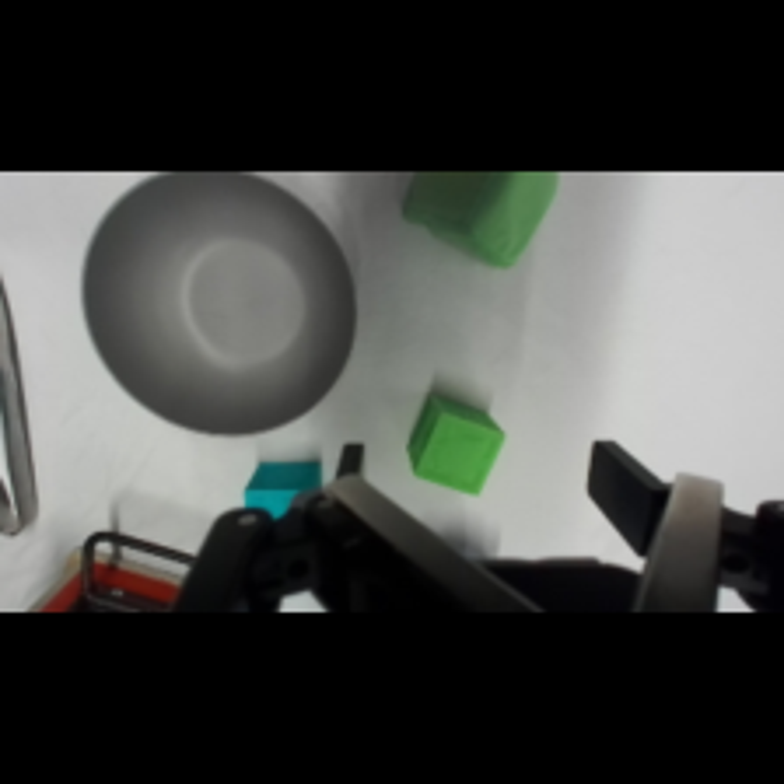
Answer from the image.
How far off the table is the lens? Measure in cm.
The camera is at 35.4 centimeters.
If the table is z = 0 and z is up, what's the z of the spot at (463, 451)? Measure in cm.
It's 4.9 centimeters up.
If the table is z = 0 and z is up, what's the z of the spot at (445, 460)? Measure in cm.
It's 4.9 centimeters up.
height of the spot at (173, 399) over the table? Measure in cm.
It's 4.7 centimeters up.
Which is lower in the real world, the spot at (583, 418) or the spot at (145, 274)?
It's the spot at (583, 418).
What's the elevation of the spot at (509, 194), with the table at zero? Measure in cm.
It's 4.3 centimeters up.
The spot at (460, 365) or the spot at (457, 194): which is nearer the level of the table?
The spot at (460, 365) is lower.
